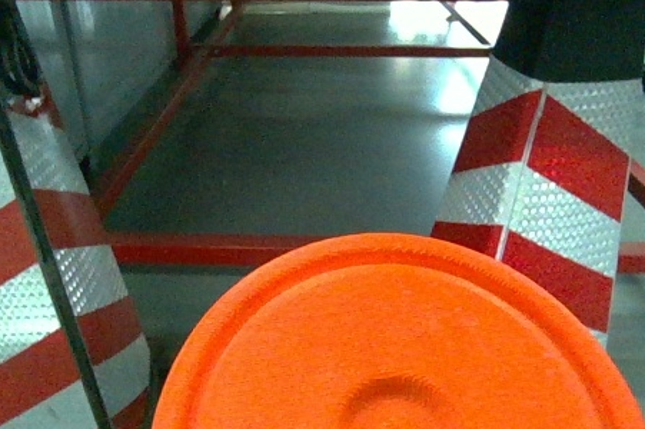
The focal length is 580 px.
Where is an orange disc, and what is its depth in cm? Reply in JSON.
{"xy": [385, 403], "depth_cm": 6.4}
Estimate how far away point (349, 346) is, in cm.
6.4
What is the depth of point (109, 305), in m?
0.644
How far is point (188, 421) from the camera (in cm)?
6.4
